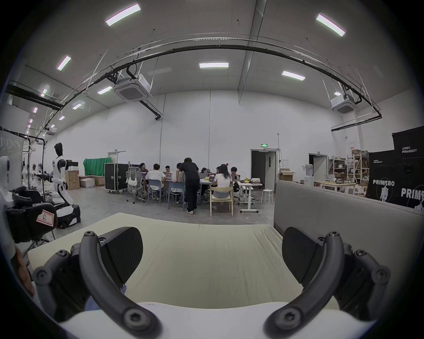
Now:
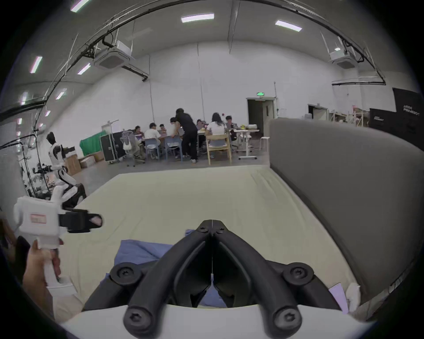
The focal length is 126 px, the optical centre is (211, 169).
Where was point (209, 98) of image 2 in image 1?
[215, 147]
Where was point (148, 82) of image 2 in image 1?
[161, 121]
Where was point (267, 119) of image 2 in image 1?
[269, 170]
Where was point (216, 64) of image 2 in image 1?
[225, 114]
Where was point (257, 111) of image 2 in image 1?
[260, 160]
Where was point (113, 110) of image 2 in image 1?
[122, 140]
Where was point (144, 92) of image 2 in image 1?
[155, 130]
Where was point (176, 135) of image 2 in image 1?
[180, 181]
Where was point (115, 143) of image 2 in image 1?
[119, 174]
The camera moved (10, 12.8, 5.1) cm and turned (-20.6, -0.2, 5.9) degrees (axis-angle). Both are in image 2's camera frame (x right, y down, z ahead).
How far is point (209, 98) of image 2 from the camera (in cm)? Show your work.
In image 1: (215, 147)
Lens distortion: too large to triangulate
Depth by eye ≈ 521.9 cm
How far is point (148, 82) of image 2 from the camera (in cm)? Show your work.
In image 1: (161, 121)
Lens distortion: too large to triangulate
Depth by eye ≈ 483.0 cm
